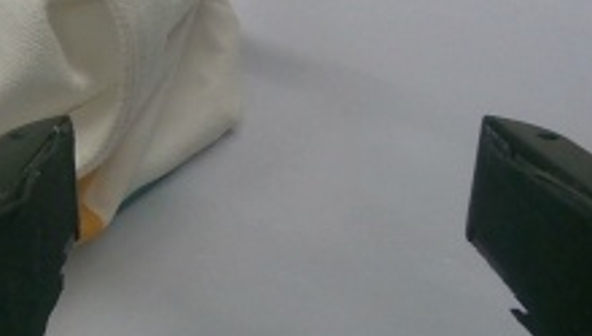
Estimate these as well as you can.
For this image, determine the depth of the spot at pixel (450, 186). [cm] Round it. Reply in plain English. The spot at pixel (450, 186) sits 20 centimetres from the camera.
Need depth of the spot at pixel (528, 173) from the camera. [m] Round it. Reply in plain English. The spot at pixel (528, 173) lies at roughly 0.09 metres from the camera.
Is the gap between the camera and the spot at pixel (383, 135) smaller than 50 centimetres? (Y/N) Y
